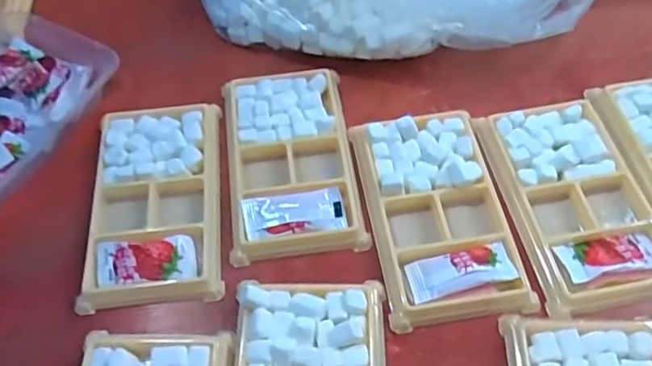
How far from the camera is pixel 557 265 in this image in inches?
12.50

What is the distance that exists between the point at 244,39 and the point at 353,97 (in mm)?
94

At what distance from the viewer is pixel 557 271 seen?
0.317 m

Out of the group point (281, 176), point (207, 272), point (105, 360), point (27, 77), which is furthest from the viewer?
point (27, 77)

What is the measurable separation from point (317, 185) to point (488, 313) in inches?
4.76

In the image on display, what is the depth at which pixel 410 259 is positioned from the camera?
0.330m

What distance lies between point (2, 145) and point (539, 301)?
1.116ft

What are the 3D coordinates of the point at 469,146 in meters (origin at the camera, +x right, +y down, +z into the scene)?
(0.088, -0.023, 0.359)

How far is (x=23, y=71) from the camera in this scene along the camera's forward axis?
0.405 metres

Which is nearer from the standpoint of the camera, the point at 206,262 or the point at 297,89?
the point at 206,262

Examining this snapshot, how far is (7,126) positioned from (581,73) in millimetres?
392

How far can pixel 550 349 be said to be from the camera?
294mm

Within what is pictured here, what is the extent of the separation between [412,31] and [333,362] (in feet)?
0.719

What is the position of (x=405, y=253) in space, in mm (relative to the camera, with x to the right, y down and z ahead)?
(45, 40, 329)

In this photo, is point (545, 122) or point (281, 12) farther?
point (281, 12)

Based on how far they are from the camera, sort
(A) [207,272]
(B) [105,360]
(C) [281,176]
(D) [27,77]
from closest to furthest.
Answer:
1. (B) [105,360]
2. (A) [207,272]
3. (C) [281,176]
4. (D) [27,77]

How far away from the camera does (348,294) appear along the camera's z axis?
1.017ft

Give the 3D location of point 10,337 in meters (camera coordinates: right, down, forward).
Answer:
(-0.169, 0.083, 0.313)

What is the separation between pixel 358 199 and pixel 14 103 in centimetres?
24.1

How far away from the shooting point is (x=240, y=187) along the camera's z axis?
0.355m

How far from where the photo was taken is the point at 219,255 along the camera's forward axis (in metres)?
0.336

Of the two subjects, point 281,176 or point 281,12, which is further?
point 281,12

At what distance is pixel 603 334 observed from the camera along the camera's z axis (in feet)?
0.970
